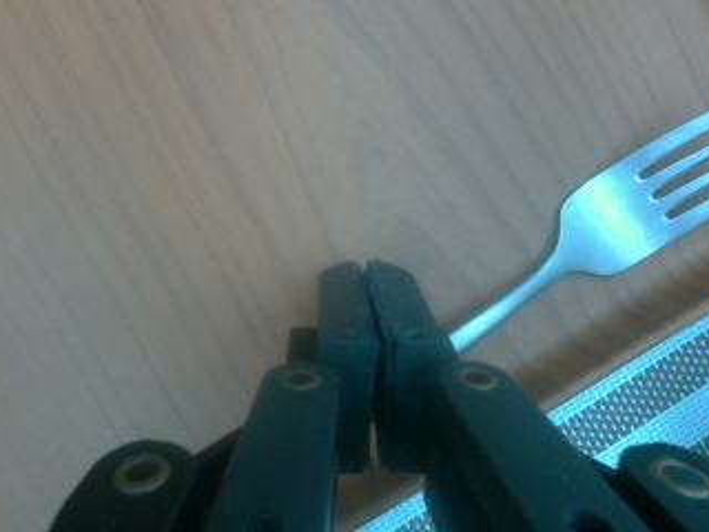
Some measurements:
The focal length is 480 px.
Checking: how far is the steel fork at (614, 209) from my camera right now? -> 130 millimetres
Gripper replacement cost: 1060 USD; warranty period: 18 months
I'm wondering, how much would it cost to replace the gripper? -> Replacing the gripper would cost 1060 USD.
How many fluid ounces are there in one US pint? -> 16 fluid ounces
From where this photo was taken, how far away is the surface at (127, 329)? -> 116 millimetres
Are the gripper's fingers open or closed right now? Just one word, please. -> Closed
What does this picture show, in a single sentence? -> It shows a dark robotic gripper above a wood-grained surface, with a metal fork and a mesh-patterned item beside it.
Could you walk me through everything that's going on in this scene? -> A dark two-fingered gripper reaches in from the bottom of the view over a wood-grained surface. A shiny metal fork lies to the right, with its tines running off the edge of the picture. Below the fork, in the lower right corner, is a pale bluish strip with a perforated or mesh-like pattern.
